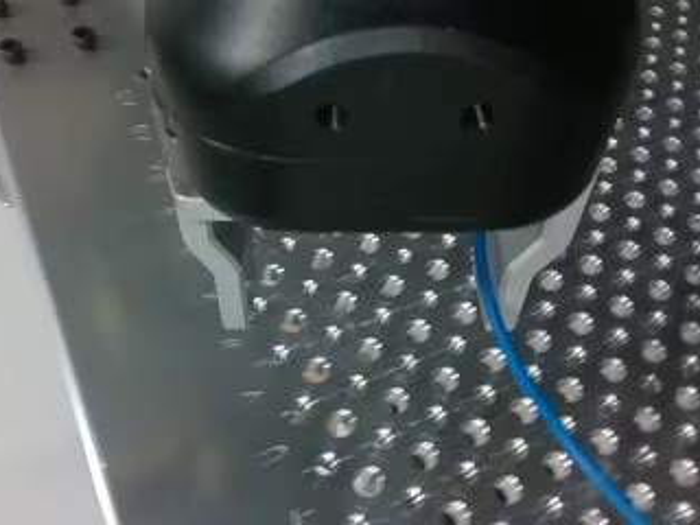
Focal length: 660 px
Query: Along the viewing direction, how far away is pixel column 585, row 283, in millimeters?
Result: 263 mm
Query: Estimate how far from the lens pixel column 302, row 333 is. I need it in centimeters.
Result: 22.9 cm
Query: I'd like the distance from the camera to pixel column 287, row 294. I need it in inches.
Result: 9.3 in
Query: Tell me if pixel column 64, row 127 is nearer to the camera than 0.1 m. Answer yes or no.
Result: No
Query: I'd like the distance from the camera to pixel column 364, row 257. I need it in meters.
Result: 0.251 m
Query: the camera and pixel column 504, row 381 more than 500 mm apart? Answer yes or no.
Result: No
